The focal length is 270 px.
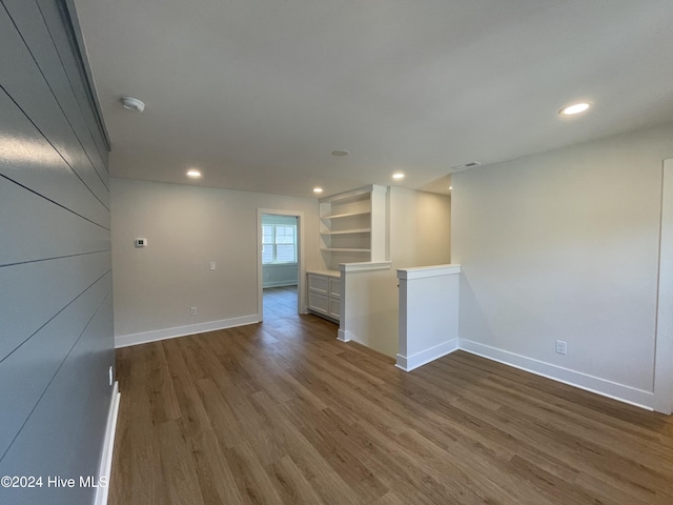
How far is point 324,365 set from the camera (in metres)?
3.11

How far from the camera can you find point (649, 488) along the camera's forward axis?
156cm

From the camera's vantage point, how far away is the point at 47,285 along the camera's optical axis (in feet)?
2.63

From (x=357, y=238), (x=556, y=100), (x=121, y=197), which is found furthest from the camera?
(x=357, y=238)

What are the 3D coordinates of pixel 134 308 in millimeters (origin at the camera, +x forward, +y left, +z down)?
(3805, 2847, 791)

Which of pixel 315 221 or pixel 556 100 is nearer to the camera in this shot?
pixel 556 100

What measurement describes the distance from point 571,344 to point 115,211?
18.4 feet

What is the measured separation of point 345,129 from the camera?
7.30ft

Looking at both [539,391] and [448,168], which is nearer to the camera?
[539,391]

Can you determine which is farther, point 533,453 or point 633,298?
point 633,298

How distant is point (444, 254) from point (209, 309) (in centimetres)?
437

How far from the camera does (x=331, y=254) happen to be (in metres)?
5.73

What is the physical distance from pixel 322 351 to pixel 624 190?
11.3ft

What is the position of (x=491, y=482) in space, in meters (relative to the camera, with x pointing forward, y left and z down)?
(1.60, -0.91, 1.36)

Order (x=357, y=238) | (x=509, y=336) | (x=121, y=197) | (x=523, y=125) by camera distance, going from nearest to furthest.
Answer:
1. (x=523, y=125)
2. (x=509, y=336)
3. (x=121, y=197)
4. (x=357, y=238)

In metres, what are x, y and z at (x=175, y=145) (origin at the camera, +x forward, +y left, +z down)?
(2.53, 1.51, -1.00)

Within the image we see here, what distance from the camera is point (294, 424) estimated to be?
2.10 metres

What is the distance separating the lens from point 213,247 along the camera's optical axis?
4.42 metres

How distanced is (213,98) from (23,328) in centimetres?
162

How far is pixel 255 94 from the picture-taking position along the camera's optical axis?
1699 mm

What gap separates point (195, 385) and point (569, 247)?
3.95m

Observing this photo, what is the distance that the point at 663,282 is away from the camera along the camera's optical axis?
220 cm

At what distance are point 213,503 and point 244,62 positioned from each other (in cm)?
236
